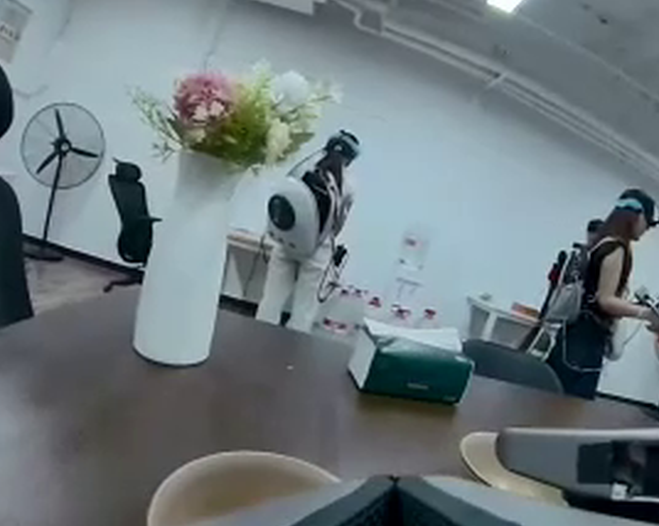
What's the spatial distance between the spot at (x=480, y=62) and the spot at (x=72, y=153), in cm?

342.8 cm

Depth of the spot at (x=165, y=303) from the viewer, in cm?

38.8 cm

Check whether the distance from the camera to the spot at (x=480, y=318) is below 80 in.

No

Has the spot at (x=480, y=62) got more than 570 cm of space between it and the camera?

No

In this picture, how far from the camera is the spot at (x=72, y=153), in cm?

291.1 cm

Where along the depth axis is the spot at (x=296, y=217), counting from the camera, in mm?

1721 mm

